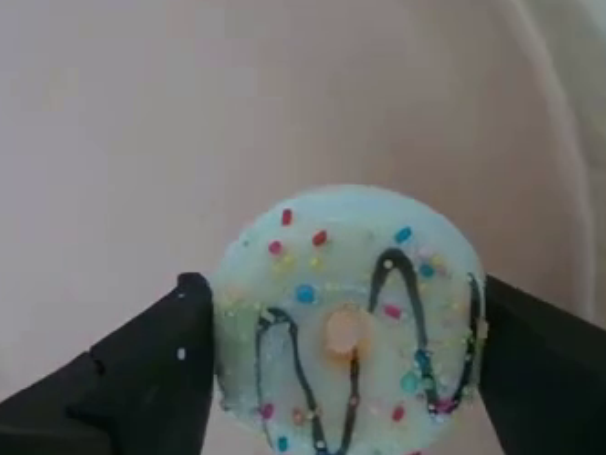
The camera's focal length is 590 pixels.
Which is closer to the camera if you compare the pink plate at (156, 81) and the white donut at (247, 357)?
Answer:
white donut
Is the distance from the camera to pixel (336, 44) greater than the distance to pixel (22, 260)? Write 1 for yes and 0 for no.
Answer:
0
Along the viewing direction, how far away is pixel (340, 44)? Use inches. Leave out the unit.
Answer:
4.4
Tell me how far into the scene pixel (480, 128) sits, measured from the camera. Use inches. Leave out the unit.
Answer:
4.3
